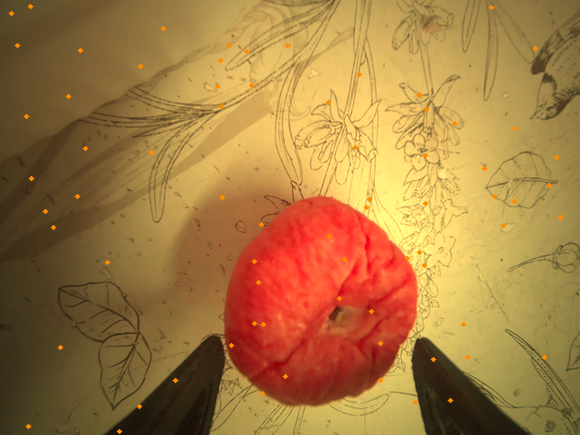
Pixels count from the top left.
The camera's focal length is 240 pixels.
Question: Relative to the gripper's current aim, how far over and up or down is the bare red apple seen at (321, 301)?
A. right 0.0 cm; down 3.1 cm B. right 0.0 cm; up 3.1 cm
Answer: B

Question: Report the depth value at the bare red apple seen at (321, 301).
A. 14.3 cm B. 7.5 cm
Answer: B

